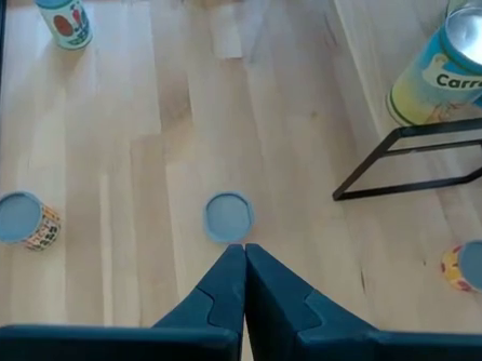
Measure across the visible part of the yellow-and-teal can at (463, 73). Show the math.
True size: about 6.3 cm
Edge pixels: (434, 35), (479, 94)
Apparent size = sqrt((479 - 434)^2 + (94 - 35)^2) = 74 px
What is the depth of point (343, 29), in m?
0.399
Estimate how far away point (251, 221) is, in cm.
44.6
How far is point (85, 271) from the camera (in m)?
0.454
